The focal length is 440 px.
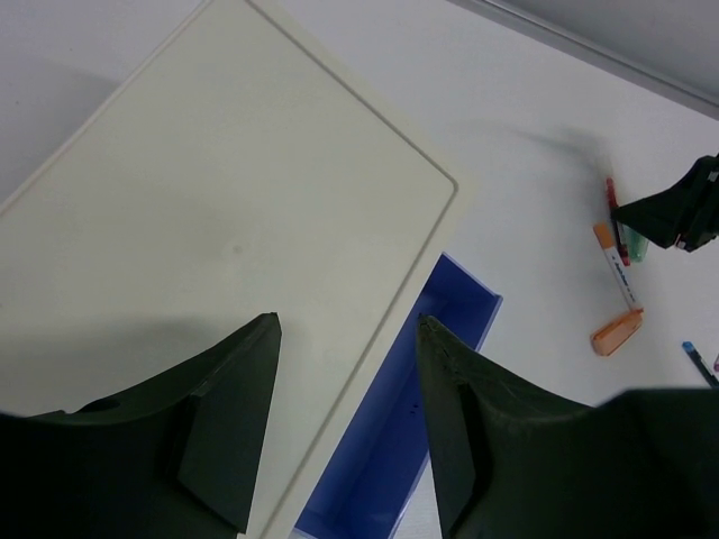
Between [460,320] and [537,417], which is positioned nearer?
[537,417]

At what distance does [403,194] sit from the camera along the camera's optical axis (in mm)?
238

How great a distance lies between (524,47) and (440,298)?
33.2 cm

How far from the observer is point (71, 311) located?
0.558ft

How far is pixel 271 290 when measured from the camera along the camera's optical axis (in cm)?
20.3

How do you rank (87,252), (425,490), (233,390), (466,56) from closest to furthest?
(233,390) → (87,252) → (425,490) → (466,56)

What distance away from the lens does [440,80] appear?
46.3 centimetres

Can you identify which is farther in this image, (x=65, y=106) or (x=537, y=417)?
(x=65, y=106)

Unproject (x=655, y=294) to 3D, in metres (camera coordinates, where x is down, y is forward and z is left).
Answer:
(0.032, 0.562, -0.376)

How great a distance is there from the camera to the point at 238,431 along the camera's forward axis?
0.351ft

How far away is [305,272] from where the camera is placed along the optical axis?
211 mm

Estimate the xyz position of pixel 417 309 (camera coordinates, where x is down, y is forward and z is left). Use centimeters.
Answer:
(3.7, 41.3, -5.0)

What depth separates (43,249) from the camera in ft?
0.555

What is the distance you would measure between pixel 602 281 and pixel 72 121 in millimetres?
554

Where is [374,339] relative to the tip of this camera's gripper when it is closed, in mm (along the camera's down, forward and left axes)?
(16, 71, -12)

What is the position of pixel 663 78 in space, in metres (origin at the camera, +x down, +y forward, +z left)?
(-0.288, 0.653, -0.449)

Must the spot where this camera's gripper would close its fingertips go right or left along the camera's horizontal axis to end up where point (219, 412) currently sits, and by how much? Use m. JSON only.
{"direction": "left", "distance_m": 0.024}

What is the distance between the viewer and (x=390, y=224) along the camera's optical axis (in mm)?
233

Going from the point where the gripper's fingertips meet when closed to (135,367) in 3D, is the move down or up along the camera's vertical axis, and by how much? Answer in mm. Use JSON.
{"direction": "down", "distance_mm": 21}

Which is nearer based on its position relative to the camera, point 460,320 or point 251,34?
point 251,34

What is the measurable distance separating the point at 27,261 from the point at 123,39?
25.3 cm

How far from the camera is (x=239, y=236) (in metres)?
0.200

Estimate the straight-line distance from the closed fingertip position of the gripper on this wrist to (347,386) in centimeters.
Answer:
7.3

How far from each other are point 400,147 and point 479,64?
0.315 metres

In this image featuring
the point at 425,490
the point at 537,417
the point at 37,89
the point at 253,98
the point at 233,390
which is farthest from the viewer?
the point at 425,490

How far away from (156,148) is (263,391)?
0.401ft
